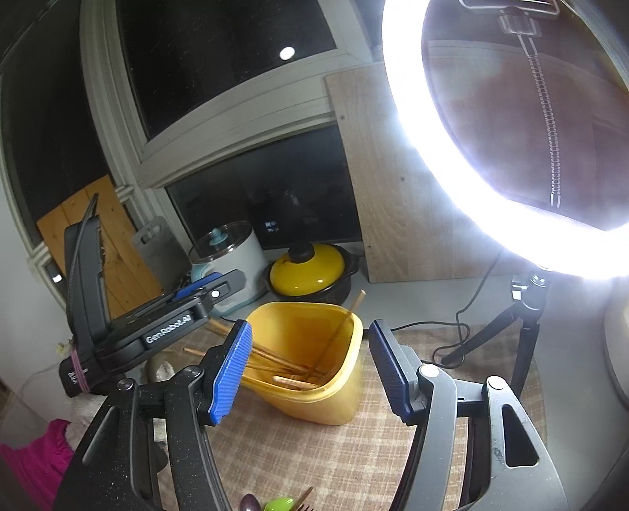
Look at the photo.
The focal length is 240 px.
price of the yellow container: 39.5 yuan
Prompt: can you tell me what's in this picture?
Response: a robot gripper is reaching toward a yellow container with wooden sticks in it on a checked mat, with pots, a bright light on a stand and dark windows behind.

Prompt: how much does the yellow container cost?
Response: 39.5 yuan

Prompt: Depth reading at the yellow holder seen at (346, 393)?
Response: 21.8 cm

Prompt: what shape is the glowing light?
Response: it's shaped like a ring.

